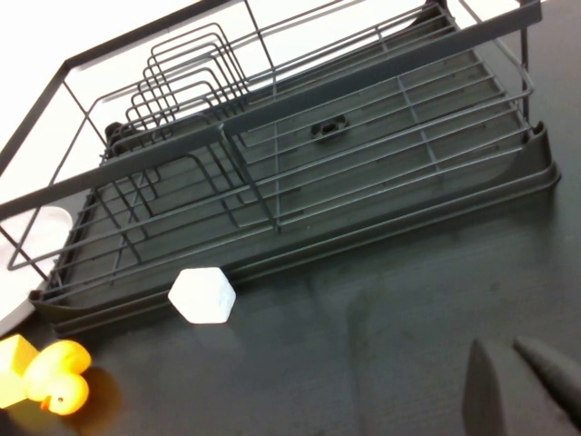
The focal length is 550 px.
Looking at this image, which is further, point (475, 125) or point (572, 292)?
point (475, 125)

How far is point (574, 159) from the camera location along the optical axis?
0.396 meters

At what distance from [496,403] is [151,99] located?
663 mm

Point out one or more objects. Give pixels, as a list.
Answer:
- rack (300, 172)

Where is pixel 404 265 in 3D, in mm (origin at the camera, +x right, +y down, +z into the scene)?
(82, 25, 386)

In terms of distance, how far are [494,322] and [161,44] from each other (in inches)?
19.82

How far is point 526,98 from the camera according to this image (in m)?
0.401

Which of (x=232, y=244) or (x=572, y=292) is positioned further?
(x=232, y=244)

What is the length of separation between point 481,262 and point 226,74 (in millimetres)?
438

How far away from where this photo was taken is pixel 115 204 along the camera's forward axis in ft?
1.850

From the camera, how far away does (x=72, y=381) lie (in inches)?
15.59

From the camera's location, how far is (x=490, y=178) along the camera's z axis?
0.410 metres

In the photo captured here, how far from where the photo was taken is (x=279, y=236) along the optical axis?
0.444 metres

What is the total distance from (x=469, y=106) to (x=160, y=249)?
29.4cm

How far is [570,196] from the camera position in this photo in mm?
375

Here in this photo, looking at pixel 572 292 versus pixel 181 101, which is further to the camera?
pixel 181 101

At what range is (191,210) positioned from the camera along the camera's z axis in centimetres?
51.0

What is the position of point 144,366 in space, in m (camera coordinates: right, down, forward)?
(-0.104, 0.099, 0.403)
